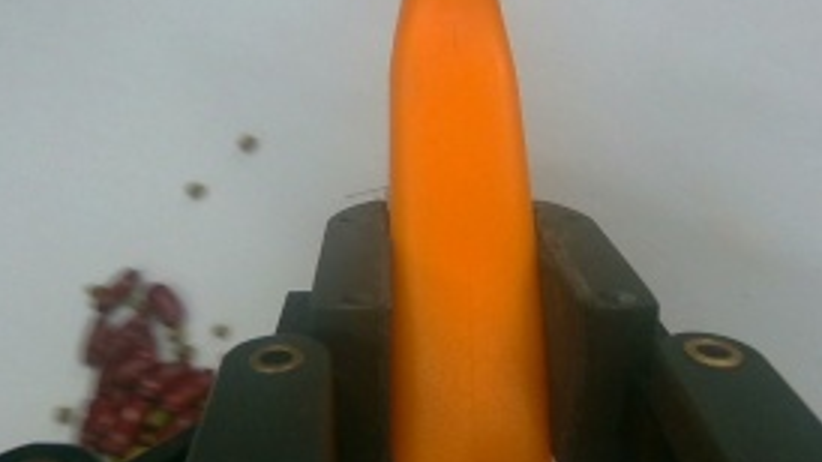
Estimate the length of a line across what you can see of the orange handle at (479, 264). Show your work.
Real span ≈ 2.0 cm
Opposite edges: (394, 264), (535, 264)
Apparent span = 535 - 394 = 141 px
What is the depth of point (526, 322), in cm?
8.8
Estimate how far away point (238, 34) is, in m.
0.247
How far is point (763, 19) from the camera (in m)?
0.225
